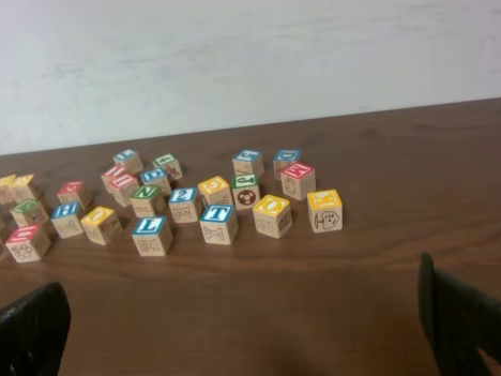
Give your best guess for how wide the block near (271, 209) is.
Somewhere near 0.044 m.
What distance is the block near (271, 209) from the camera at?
It's roughly 0.356 m from the lens.
